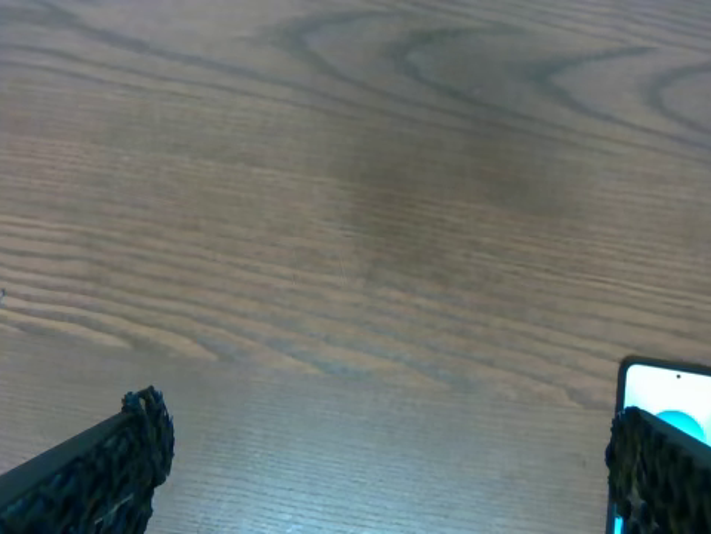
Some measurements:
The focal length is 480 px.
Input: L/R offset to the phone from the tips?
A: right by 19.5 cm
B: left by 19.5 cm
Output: A
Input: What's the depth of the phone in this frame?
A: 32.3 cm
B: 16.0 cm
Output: A
